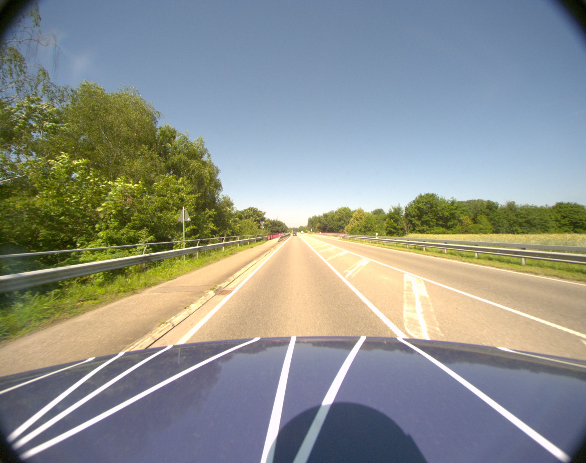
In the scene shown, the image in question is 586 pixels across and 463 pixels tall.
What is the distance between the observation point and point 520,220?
164 feet

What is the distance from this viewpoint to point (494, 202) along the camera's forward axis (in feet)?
158

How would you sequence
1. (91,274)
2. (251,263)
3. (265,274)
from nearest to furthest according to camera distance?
(91,274)
(265,274)
(251,263)

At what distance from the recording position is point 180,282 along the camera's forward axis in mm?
6957

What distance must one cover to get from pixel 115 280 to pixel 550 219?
9467 cm

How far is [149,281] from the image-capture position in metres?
6.51

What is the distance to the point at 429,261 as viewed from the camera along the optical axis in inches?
407

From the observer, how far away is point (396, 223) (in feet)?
149

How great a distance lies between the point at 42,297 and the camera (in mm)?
4585

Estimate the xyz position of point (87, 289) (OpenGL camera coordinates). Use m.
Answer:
(-5.35, -1.42, -5.32)

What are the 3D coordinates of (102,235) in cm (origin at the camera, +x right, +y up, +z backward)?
(-788, -7, -845)

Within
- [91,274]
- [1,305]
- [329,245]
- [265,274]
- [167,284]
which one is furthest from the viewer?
[329,245]

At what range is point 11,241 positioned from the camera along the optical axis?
6.13 metres

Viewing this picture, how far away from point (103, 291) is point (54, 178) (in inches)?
178

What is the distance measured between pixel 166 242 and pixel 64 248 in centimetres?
373

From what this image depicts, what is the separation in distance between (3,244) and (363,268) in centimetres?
1232

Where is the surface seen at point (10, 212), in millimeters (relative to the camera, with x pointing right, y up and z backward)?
(-8453, 625, -6129)

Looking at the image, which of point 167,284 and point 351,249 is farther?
point 351,249

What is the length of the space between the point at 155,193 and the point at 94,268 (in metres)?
6.92

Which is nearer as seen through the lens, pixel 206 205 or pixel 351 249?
pixel 351 249

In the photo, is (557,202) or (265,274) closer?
(265,274)

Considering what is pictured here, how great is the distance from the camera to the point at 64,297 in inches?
193

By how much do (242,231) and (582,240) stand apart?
91.8 ft
